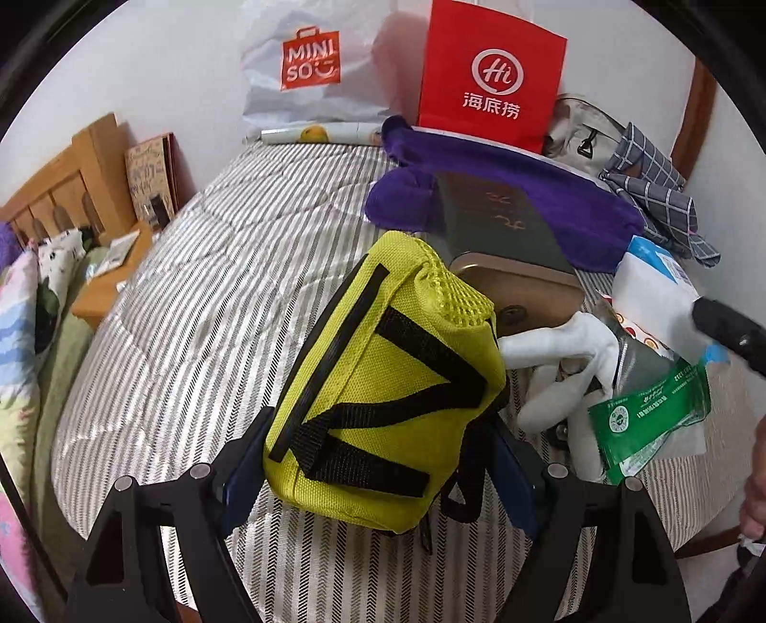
Question: Putting the yellow pouch and the green packet at x=621, y=427 in a lunchbox without changing their sideways order in the image, on which side does the yellow pouch end up: right or left?
Options: left | right
Answer: left

Question: Reading the objects left to right like words in a sentence, does the green packet at x=621, y=427 come after or before the yellow pouch?
Options: after | before
Answer: after

